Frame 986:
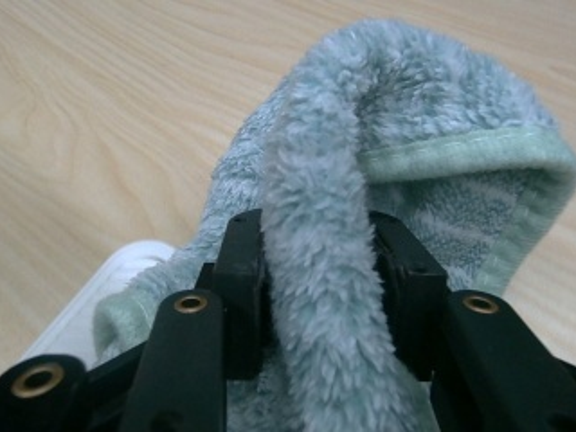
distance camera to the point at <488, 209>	3.8 in
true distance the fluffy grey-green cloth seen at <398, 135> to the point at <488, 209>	1.2 in
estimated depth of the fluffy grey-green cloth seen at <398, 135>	3.4 in
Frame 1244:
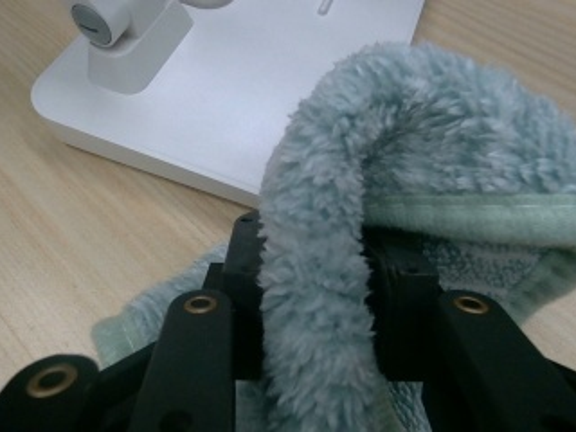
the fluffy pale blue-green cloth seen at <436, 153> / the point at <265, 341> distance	2.0 in
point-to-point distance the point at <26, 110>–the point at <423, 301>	6.4 in
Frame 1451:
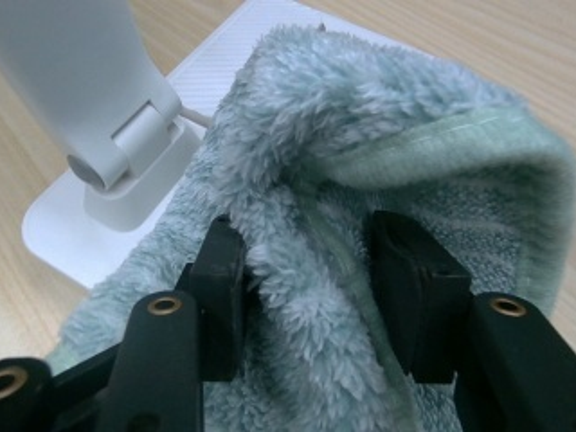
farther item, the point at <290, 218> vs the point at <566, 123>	the point at <566, 123>
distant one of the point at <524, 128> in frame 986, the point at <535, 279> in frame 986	the point at <535, 279> in frame 986
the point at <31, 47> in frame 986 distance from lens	9.3 in
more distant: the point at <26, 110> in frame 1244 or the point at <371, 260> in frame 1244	the point at <26, 110> in frame 1244
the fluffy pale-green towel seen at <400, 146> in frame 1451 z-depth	3.1 in
